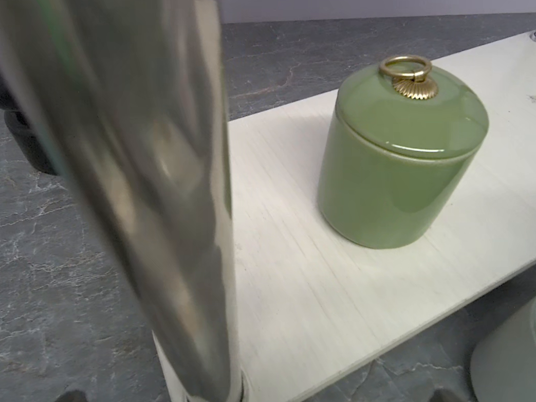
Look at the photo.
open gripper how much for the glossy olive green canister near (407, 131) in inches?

Probably around 2.7 inches.

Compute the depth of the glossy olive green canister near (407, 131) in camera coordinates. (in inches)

Around 6.3 inches.

